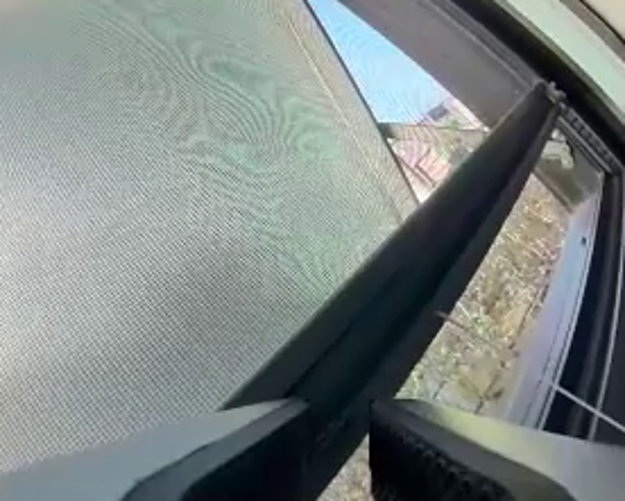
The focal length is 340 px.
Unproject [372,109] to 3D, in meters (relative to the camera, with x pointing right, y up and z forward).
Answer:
(0.106, 0.254, 0.580)

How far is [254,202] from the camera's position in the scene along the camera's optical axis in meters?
0.488

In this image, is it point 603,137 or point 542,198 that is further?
point 542,198

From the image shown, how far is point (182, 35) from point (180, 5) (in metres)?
0.058

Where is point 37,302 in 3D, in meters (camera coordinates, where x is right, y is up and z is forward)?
(-0.303, -0.060, 0.325)

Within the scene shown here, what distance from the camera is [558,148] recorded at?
15.62 inches

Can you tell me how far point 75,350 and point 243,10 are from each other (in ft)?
1.861

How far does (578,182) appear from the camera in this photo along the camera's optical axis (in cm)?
41.1

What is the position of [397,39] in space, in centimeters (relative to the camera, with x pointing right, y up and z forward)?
(13.6, 34.6, 49.2)

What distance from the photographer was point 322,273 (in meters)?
0.533

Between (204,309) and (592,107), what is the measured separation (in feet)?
1.879

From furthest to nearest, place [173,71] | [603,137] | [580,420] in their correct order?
[173,71] → [603,137] → [580,420]

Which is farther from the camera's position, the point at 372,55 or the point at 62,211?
the point at 372,55

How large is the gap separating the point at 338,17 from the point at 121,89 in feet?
1.253

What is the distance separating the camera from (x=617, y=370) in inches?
6.87

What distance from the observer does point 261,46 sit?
1.713ft

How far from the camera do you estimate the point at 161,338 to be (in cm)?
39.5

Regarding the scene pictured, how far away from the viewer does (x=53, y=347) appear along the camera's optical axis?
32.8 cm

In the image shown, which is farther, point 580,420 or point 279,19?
point 279,19

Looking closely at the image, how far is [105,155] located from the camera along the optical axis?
0.382 m

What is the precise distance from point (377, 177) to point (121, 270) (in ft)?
1.492

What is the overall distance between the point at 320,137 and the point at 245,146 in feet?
0.467

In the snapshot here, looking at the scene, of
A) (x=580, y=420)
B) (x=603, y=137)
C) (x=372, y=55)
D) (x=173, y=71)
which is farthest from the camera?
(x=372, y=55)
